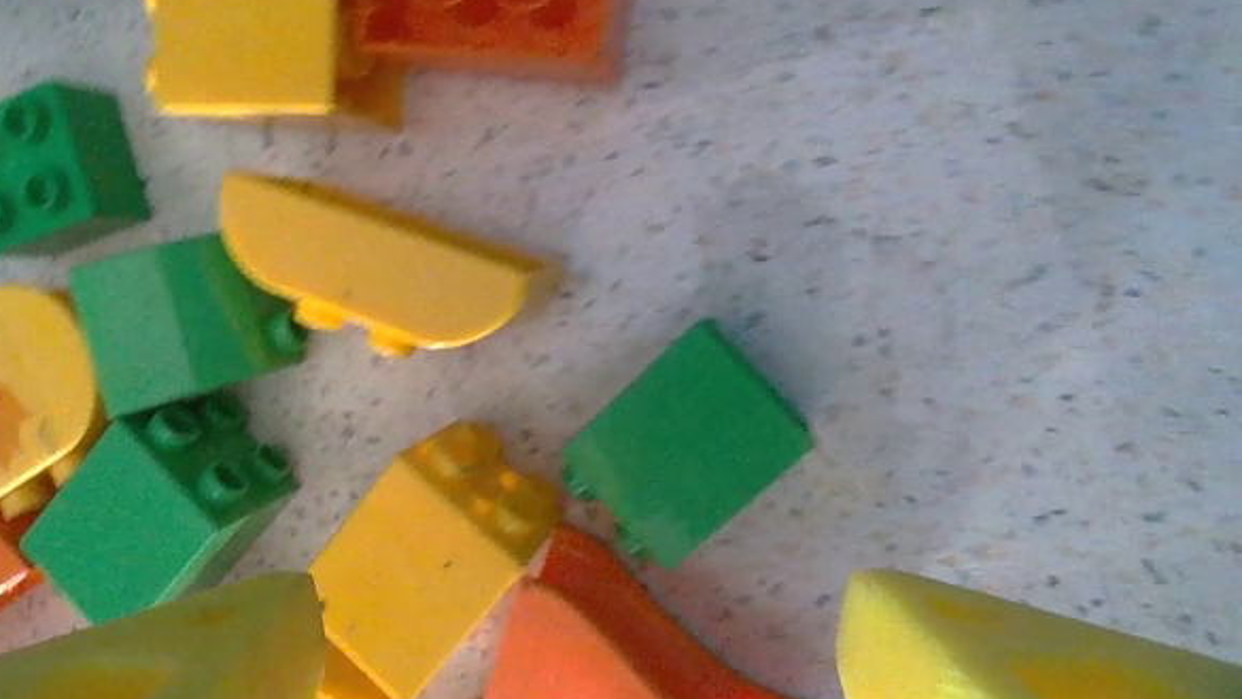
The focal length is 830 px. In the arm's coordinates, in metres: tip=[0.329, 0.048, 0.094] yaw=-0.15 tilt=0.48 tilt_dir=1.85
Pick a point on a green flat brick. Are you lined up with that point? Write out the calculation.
Green flat brick: pixel (686, 440)
Spot straight below the gripper: (652, 476)
Gap right in the image ≈ 0.006 m
Gap up in the image ≈ 0.007 m
Image right, in the arm's axes = (cos(yaw), sin(yaw)) = (cos(-0.15), sin(-0.15)) = (0.989, -0.149)
Image up, in the arm's axes = (-sin(yaw), cos(yaw)) = (0.149, 0.989)
Move = gap right * image right + gap up * image up = 0.006 * (0.989, -0.149) + 0.007 * (0.149, 0.989) = (0.007, 0.006) m
Goal = tip + move = (0.329, 0.048) + (0.007, 0.006) = (0.336, 0.054) m
Distance to move = sqrt(0.007^2 + 0.006^2) = 0.009 m
Lined up (within 0.02 m)? 0.009 < 0.02, so yes
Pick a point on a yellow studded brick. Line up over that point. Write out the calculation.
Yellow studded brick: pixel (432, 561)
Spot straight below the gripper: (652, 476)
Gap right in the image ≈ -0.039 m
Gap up in the image ≈ -0.014 m
Image right, in the arm's axes = (cos(yaw), sin(yaw)) = (cos(-0.15), sin(-0.15)) = (0.989, -0.149)
Image up, in the arm's axes = (-sin(yaw), cos(yaw)) = (0.149, 0.989)
Move = gap right * image right + gap up * image up = -0.039 * (0.989, -0.149) + (-0.014) * (0.149, 0.989) = (-0.041, -0.008) m
Goal = tip + move = (0.329, 0.048) + (-0.041, -0.008) = (0.288, 0.040) m
Distance to move = sqrt((-0.041)^2 + (-0.008)^2) = 0.042 m
Already lined up (within 0.02 m)? 0.042 >= 0.02, so no
